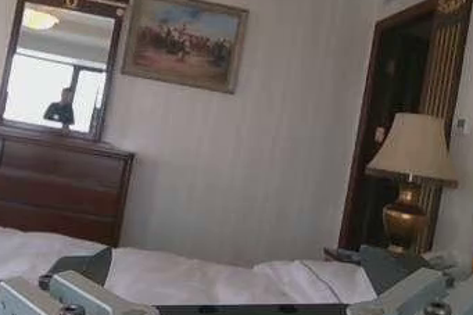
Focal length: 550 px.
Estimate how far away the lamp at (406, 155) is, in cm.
262.7
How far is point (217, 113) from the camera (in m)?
3.78
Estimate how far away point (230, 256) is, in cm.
377.8
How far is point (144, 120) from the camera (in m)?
3.71
